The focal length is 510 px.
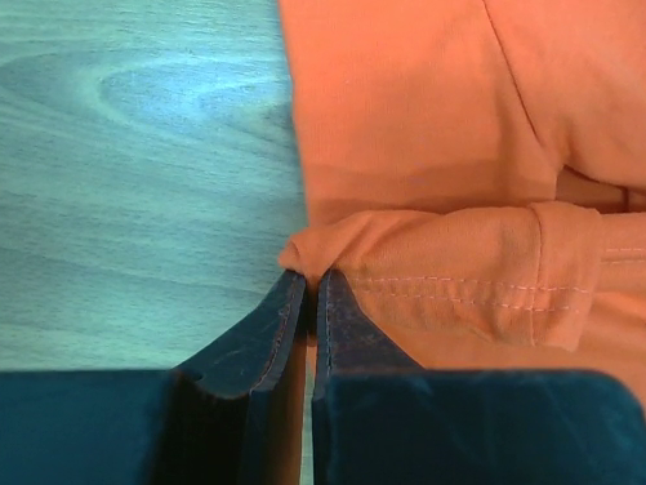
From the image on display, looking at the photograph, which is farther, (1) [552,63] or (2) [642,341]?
(2) [642,341]

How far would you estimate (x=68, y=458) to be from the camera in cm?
3.2

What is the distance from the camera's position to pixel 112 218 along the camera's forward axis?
181 millimetres

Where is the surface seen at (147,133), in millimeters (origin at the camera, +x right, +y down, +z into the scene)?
(-61, -38, 175)

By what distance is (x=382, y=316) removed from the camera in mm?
160

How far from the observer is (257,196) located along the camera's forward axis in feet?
0.593

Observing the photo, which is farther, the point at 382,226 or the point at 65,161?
the point at 65,161

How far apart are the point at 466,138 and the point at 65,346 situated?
0.164m

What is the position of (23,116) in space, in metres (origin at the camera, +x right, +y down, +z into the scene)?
(-0.103, -0.043, 0.173)

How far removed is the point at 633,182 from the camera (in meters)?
0.166

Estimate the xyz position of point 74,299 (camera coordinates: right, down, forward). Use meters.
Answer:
(-0.091, 0.021, 0.187)

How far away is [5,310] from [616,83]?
227 millimetres

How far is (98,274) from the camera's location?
185mm

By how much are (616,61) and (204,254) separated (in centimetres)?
15.5

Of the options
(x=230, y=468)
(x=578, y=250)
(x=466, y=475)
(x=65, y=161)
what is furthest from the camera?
(x=65, y=161)

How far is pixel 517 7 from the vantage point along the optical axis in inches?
6.26

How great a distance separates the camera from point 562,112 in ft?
0.528

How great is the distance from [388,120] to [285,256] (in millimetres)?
59

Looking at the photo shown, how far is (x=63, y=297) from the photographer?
0.187 m

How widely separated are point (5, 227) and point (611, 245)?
20.7cm

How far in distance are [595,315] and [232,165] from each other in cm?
13.8

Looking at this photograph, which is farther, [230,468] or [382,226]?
[382,226]

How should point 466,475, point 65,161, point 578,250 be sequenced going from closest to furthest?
point 466,475
point 578,250
point 65,161
